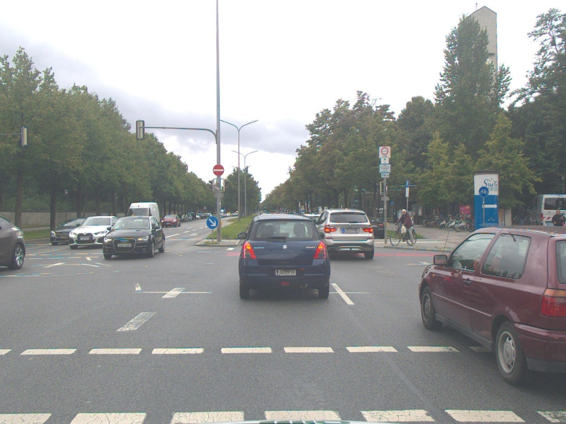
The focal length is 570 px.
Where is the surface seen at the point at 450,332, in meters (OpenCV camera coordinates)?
(2.10, 1.44, 7.17)

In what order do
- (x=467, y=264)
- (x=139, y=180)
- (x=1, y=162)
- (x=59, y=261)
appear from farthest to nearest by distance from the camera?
(x=139, y=180) > (x=1, y=162) > (x=59, y=261) > (x=467, y=264)

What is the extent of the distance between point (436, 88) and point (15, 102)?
43525 mm

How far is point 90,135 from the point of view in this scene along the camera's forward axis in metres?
48.5

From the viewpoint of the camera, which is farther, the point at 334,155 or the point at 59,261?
the point at 334,155

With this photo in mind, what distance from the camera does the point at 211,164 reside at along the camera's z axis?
97.0ft

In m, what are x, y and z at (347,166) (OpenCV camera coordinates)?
(4.75, -3.21, 42.19)

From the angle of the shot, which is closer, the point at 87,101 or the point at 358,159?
the point at 358,159

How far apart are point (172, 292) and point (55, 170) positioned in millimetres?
33387

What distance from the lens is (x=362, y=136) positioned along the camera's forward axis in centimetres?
4862

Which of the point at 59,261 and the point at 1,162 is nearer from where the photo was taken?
the point at 59,261

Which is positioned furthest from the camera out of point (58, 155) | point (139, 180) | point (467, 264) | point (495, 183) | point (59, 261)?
point (139, 180)

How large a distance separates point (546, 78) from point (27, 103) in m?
52.0

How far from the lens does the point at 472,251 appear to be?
22.3 ft

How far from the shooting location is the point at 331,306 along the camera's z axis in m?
9.52

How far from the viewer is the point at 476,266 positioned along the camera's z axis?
6781 mm

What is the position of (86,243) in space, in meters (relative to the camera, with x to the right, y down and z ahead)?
(-9.18, 1.41, 26.61)

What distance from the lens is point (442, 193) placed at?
51.4 metres

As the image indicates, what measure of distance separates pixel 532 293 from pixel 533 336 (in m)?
0.38

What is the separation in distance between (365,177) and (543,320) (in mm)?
38748

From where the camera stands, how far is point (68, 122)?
3992 centimetres

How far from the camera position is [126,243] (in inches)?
754

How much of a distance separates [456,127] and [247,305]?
2206 inches
